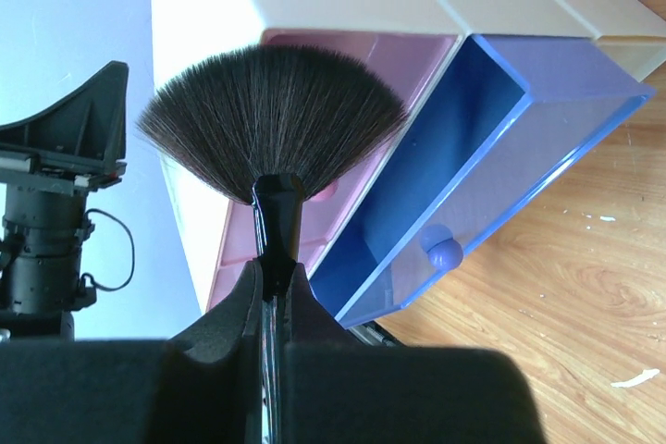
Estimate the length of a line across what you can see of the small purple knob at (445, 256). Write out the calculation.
True size ≈ 1.9 cm
Endpoints: (432, 264), (462, 247)
Apparent size = √((462 − 432)² + (264 − 247)²) = 34 px
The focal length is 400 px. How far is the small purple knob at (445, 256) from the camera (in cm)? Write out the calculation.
Distance from the camera = focal length × true size / apparent size = 400 × 1.9 / 34 = 22.4 cm
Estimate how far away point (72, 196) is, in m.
0.314
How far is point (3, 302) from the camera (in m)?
0.311
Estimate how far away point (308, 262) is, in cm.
28.1
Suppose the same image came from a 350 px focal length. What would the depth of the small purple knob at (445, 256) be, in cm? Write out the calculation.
Distance from the camera = focal length × true size / apparent size = 350 × 1.9 / 34 = 19.6 cm
